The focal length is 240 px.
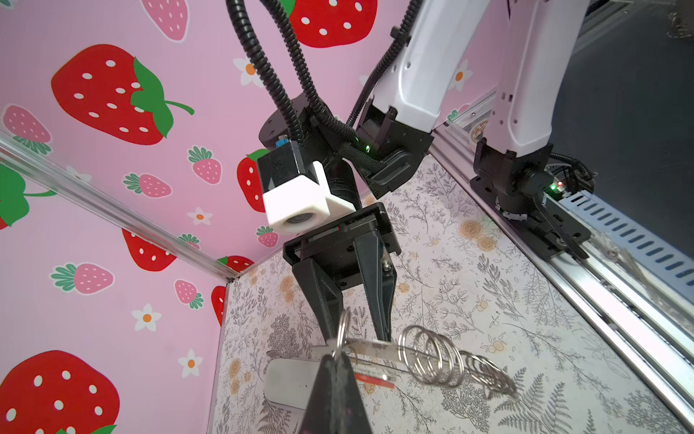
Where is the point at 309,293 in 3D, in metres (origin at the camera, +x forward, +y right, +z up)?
(0.195, -0.022, -0.049)

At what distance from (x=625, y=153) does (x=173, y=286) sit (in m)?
0.99

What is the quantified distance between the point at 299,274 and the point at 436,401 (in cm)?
30.9

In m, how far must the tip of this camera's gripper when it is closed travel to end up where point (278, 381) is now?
0.44

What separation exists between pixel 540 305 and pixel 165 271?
0.82 meters

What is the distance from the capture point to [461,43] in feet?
0.71

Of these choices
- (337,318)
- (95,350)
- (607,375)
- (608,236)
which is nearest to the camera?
(337,318)

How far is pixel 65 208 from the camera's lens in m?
0.54

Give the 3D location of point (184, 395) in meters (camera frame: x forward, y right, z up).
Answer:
(0.559, -0.351, -0.359)

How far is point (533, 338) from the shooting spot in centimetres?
33.7

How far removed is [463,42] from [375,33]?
1.147ft

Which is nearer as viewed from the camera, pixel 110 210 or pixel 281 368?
pixel 281 368

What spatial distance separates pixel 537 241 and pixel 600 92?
1.092 ft

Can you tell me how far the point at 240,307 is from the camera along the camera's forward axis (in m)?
0.70

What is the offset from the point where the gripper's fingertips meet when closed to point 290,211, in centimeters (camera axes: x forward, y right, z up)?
(4.5, -2.6, 6.0)

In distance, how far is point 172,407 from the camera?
52.9 centimetres

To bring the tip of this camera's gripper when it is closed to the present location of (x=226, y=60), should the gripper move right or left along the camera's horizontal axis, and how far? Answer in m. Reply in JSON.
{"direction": "left", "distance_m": 0.211}

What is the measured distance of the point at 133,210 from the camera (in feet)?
2.06

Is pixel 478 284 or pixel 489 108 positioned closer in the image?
pixel 478 284

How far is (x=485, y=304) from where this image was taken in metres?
0.39

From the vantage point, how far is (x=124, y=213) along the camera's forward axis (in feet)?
2.00

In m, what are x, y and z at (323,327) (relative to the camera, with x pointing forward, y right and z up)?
(0.183, -0.010, -0.070)

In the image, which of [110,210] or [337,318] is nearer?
[337,318]

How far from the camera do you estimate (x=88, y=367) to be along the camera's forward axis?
1.465ft

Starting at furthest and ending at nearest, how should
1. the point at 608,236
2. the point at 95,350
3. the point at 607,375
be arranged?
the point at 95,350, the point at 608,236, the point at 607,375

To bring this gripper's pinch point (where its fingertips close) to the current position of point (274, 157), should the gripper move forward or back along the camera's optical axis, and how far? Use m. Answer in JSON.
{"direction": "forward", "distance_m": 0.052}

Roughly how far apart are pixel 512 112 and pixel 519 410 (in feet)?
1.15
